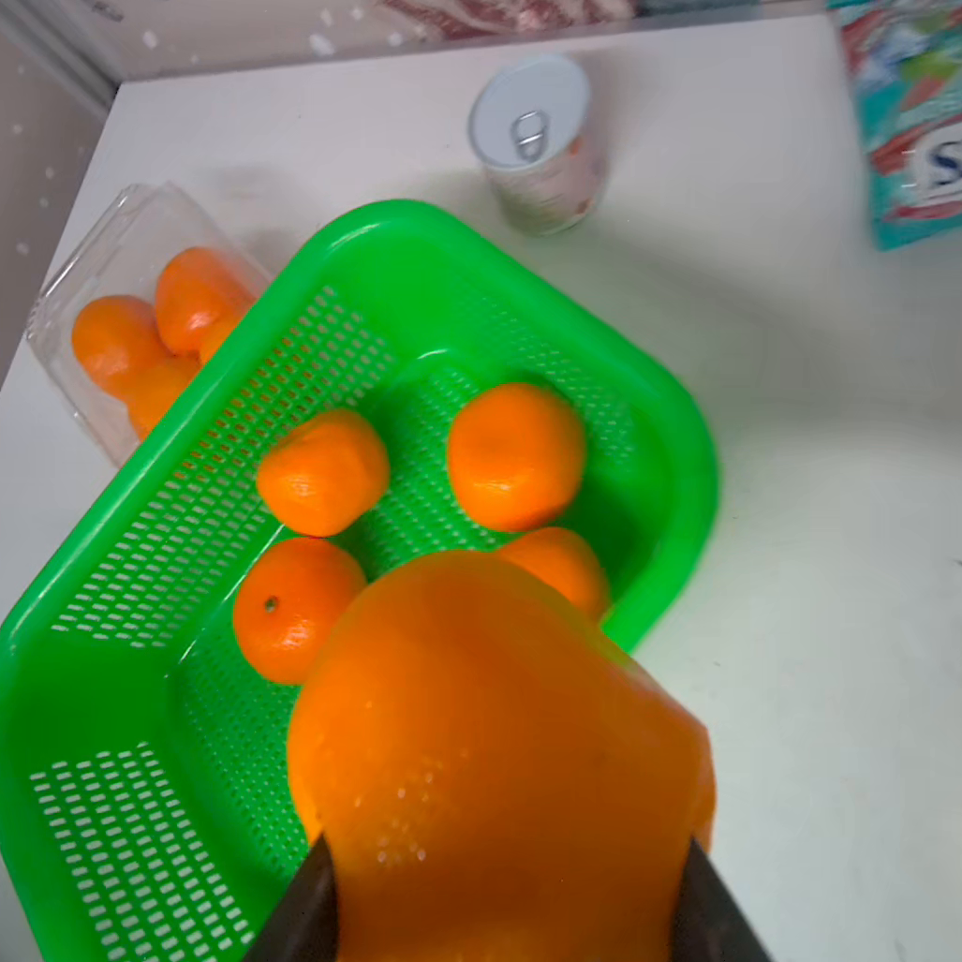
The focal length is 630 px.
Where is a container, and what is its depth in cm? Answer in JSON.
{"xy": [151, 221], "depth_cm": 45.2}
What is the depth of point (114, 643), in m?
0.391
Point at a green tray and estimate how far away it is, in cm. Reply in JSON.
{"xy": [126, 717], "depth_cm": 39.7}
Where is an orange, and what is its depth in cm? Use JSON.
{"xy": [501, 775], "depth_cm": 7.6}
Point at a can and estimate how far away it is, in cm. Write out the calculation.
Position in the image: (532, 139)
Edges: (477, 156), (594, 135)
Size in the image = sqrt((594 - 477)^2 + (156 - 135)^2) = 119 px
Real size: about 7.0 cm
Distance = focal length * real size / size in the image = 630 * 7.0 / 119 = 37.1 cm
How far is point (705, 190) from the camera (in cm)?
39.2
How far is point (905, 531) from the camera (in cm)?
31.1
